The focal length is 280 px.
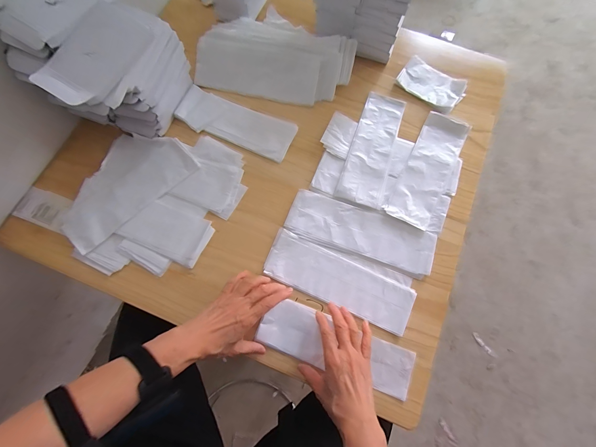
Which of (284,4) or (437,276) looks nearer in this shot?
(437,276)

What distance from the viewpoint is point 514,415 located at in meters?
0.802

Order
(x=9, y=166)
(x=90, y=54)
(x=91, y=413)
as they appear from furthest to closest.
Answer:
(x=9, y=166), (x=90, y=54), (x=91, y=413)

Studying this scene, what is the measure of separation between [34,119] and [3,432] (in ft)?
1.522

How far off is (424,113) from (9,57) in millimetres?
682

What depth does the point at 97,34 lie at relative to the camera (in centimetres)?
39.3

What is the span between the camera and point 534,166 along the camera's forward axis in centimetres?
104.5

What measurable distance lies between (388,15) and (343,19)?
0.088 metres

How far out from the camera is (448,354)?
91.4 cm

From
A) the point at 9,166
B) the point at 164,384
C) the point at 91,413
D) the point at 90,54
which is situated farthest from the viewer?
the point at 9,166

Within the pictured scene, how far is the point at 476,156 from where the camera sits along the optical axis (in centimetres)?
54.5

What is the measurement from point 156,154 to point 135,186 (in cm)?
7.1

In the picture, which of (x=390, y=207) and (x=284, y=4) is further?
(x=284, y=4)

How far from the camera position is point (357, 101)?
57.0 cm

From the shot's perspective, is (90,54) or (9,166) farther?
(9,166)

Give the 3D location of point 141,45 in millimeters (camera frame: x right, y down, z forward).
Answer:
(-231, -262, 415)

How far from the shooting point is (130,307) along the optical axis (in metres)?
0.520

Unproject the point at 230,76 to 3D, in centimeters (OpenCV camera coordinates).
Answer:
(-13.7, -29.7, 57.0)

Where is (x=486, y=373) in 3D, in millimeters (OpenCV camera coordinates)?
(560, 446, 839)

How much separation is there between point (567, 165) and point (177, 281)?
4.495 feet

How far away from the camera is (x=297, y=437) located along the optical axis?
1.517ft

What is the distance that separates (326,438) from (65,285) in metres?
0.654

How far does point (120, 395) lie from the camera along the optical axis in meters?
0.287
